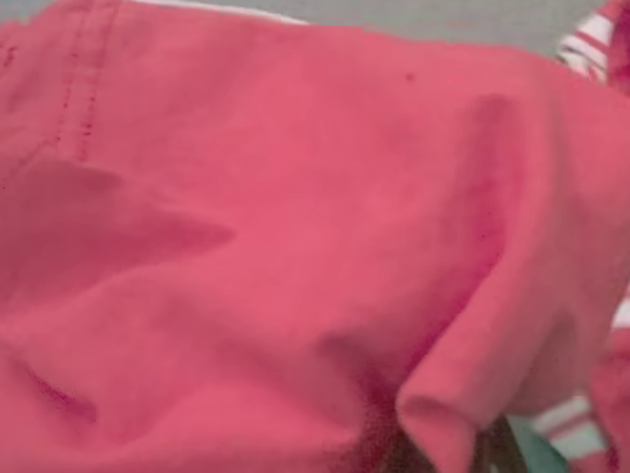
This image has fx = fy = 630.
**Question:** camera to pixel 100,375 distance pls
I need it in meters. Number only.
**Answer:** 0.110

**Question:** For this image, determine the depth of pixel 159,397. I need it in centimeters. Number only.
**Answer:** 10.7

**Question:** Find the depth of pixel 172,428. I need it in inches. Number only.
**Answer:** 4.0

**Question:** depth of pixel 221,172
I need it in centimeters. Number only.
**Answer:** 13.2

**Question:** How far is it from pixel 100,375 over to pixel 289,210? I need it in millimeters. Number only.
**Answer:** 42

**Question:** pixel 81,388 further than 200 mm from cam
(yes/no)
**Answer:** no

